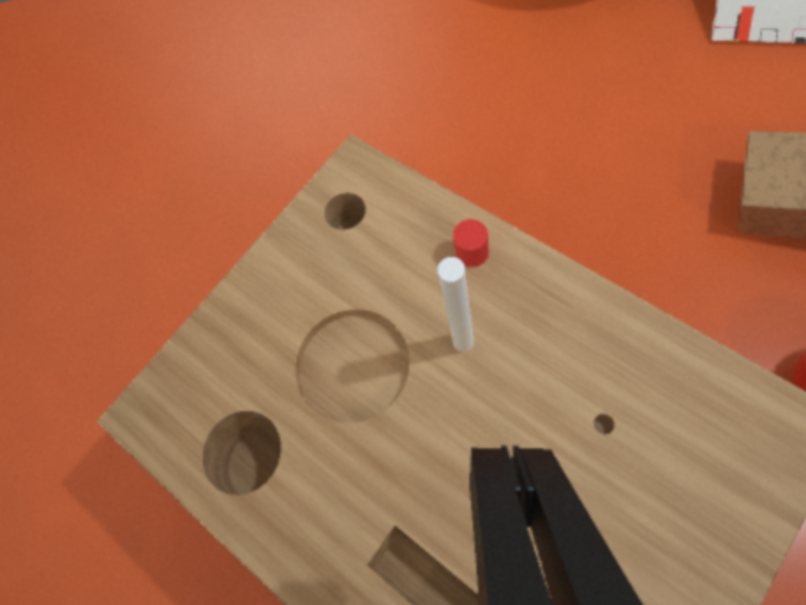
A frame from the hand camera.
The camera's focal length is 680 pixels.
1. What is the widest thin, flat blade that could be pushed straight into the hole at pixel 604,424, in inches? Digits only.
0.3
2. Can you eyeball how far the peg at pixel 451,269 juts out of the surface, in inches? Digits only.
2.5
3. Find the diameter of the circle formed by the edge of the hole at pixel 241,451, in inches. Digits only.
1.1
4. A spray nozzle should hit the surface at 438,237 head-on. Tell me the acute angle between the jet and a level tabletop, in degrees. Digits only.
90
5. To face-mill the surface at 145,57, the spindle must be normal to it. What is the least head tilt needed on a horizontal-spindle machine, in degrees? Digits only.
90
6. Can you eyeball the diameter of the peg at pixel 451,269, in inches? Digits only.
0.3
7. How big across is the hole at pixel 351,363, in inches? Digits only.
1.7
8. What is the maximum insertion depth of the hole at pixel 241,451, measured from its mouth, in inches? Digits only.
1.0
